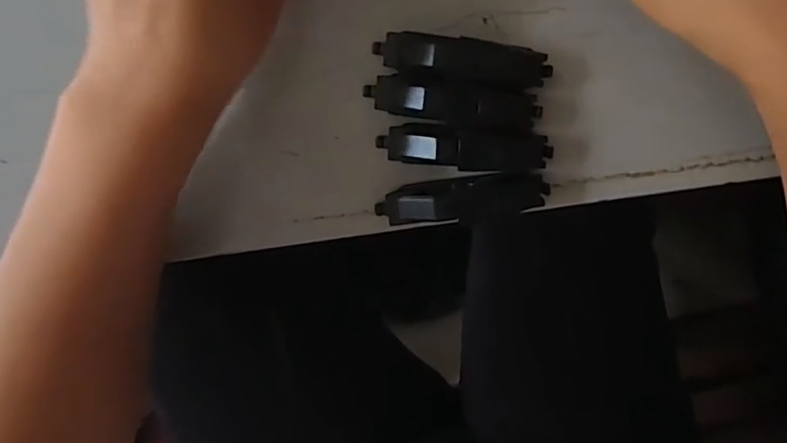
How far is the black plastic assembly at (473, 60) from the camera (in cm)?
25.1
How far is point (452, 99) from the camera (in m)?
0.24
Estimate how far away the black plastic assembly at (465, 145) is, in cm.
25.6
